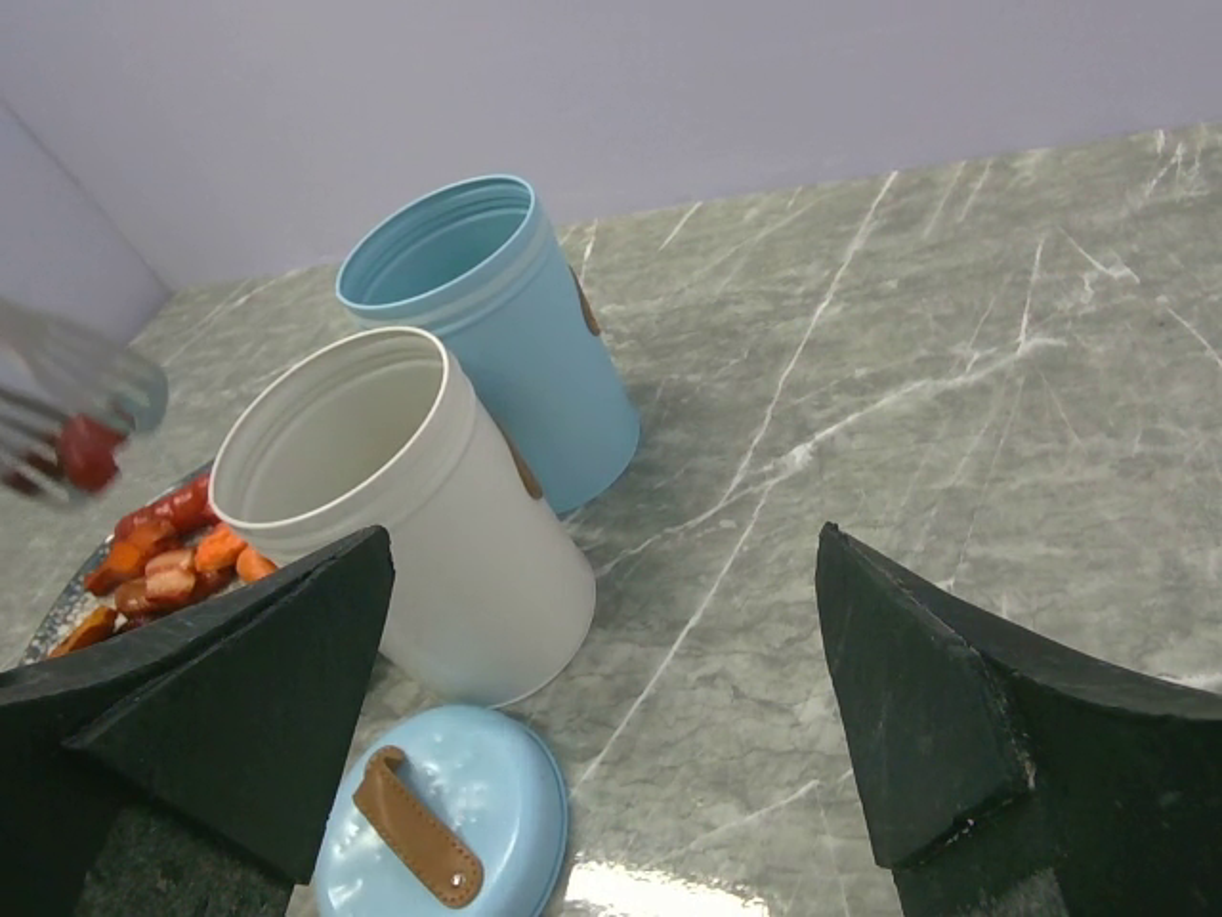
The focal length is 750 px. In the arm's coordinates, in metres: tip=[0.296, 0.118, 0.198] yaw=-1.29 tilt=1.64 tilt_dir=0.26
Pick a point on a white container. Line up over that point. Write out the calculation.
White container: pixel (375, 434)
Going straight down, the gripper lands at: (789, 840)
Offset right in the picture: about -0.149 m
Offset up in the picture: about 0.158 m
Picture right, in the arm's axes = (cos(yaw), sin(yaw)) = (cos(-1.29), sin(-1.29)) = (0.277, -0.961)
Picture up, in the arm's axes = (-sin(yaw), cos(yaw)) = (0.961, 0.277)
Move = offset right * picture right + offset up * picture up = -0.149 * (0.277, -0.961) + 0.158 * (0.961, 0.277) = (0.111, 0.187) m
Target = tip + move = (0.296, 0.118) + (0.111, 0.187) = (0.407, 0.305) m
Distance to move = sqrt(0.111^2 + 0.187^2) = 0.217 m
Lined up already (within 0.02 m)? 0.217 >= 0.02, so no
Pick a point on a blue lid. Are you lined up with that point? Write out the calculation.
Blue lid: pixel (485, 774)
Going straight down, the gripper lands at: (789, 840)
Offset right in the picture: about -0.116 m
Offset up in the picture: about 0.028 m
Picture right, in the arm's axes = (cos(yaw), sin(yaw)) = (cos(-1.29), sin(-1.29)) = (0.277, -0.961)
Picture up, in the arm's axes = (-sin(yaw), cos(yaw)) = (0.961, 0.277)
Move = offset right * picture right + offset up * picture up = -0.116 * (0.277, -0.961) + 0.028 * (0.961, 0.277) = (-0.005, 0.119) m
Target = tip + move = (0.296, 0.118) + (-0.005, 0.119) = (0.291, 0.237) m
Distance to move = sqrt((-0.005)^2 + 0.119^2) = 0.119 m
Lined up (within 0.02 m)? 0.119 >= 0.02, so no
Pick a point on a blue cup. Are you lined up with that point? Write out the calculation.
Blue cup: pixel (516, 325)
Going straight down, the gripper lands at: (789, 840)
Offset right in the picture: about -0.075 m
Offset up in the picture: about 0.195 m
Picture right, in the arm's axes = (cos(yaw), sin(yaw)) = (cos(-1.29), sin(-1.29)) = (0.277, -0.961)
Picture up, in the arm's axes = (-sin(yaw), cos(yaw)) = (0.961, 0.277)
Move = offset right * picture right + offset up * picture up = -0.075 * (0.277, -0.961) + 0.195 * (0.961, 0.277) = (0.167, 0.126) m
Target = tip + move = (0.296, 0.118) + (0.167, 0.126) = (0.463, 0.244) m
Distance to move = sqrt(0.167^2 + 0.126^2) = 0.209 m
Lined up (within 0.02 m)? 0.209 >= 0.02, so no
